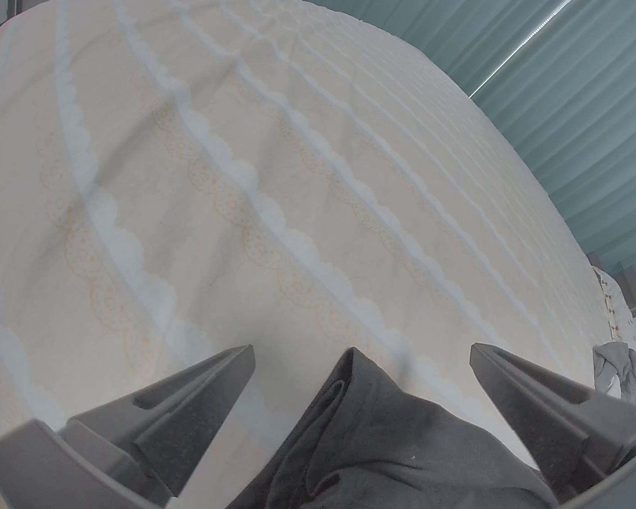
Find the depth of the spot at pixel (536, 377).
Somewhere near 49 mm.
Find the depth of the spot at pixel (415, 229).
Somewhere near 193 mm.
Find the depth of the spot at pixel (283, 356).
Somewhere near 113 mm.
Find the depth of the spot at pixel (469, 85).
Somewhere near 940 mm.
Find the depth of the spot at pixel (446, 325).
Somewhere near 163 mm.
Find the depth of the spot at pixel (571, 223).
Somewhere near 898 mm.
